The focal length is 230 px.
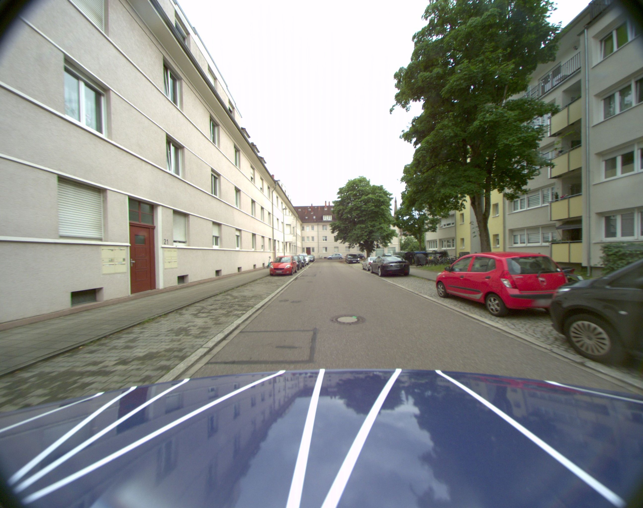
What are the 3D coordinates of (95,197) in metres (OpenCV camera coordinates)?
(-6.38, -1.65, 6.34)

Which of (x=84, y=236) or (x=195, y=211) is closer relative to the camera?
(x=84, y=236)

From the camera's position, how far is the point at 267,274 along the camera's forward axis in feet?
59.8

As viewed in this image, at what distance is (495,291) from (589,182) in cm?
1116

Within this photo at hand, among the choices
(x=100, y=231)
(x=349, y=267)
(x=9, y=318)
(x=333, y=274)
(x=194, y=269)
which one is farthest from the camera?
(x=349, y=267)

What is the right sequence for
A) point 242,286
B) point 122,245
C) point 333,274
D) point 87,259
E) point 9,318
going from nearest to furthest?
point 9,318 < point 87,259 < point 122,245 < point 242,286 < point 333,274

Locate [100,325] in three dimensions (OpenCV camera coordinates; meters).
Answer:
(-5.19, 1.60, 5.26)

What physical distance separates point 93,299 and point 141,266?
1894 mm

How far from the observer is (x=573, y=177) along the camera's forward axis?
14.2m

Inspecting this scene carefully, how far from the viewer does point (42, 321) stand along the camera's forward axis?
16.3 ft

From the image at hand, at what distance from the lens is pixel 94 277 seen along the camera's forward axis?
6.13m

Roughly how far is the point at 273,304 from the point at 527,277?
22.8 ft

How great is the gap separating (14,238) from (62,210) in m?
1.23

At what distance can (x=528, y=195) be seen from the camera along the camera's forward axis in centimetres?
1732

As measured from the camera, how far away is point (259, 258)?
21.5 metres

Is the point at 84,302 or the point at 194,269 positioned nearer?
the point at 84,302

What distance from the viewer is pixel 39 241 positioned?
196 inches

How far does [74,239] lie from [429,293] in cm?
1145

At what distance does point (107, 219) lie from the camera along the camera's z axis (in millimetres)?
6510

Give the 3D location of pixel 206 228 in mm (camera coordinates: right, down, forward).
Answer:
(-6185, -1463, 11986)

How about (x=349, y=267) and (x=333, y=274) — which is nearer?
(x=333, y=274)

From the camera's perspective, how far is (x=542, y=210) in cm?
1586

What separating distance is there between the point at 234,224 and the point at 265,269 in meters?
8.44
